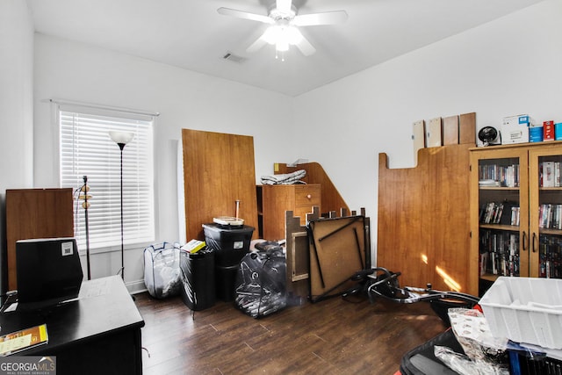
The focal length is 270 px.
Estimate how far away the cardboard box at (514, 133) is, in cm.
234.2
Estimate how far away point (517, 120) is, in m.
2.33
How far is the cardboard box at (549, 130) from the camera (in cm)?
219.1
